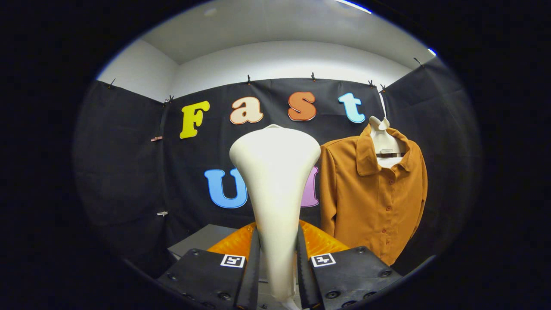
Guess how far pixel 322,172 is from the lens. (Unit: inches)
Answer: 14.7 inches from the camera.
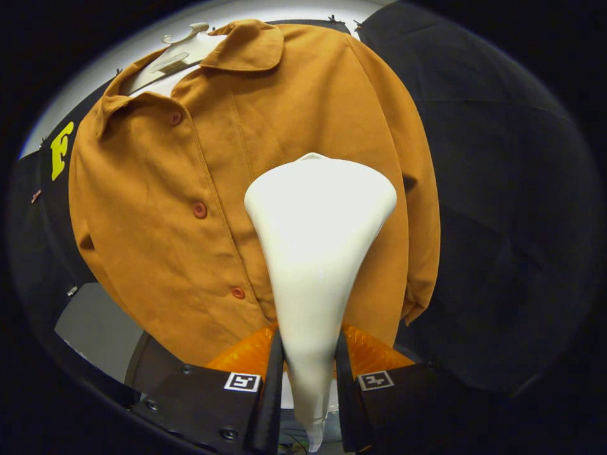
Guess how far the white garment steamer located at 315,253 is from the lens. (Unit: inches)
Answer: 4.0 inches from the camera.
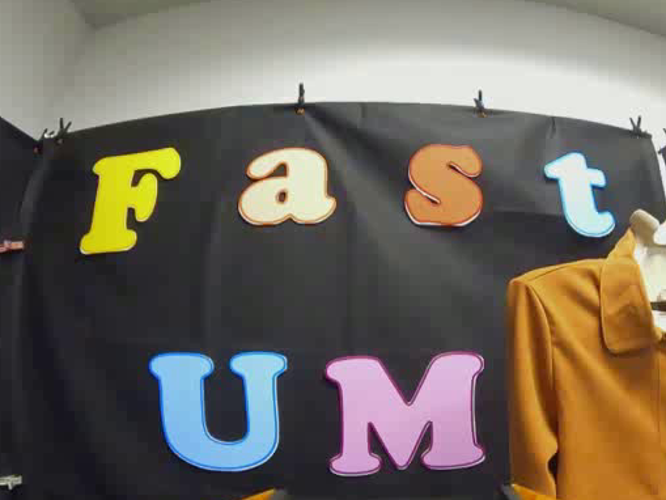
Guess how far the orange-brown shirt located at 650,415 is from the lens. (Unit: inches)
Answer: 13.1 inches from the camera.
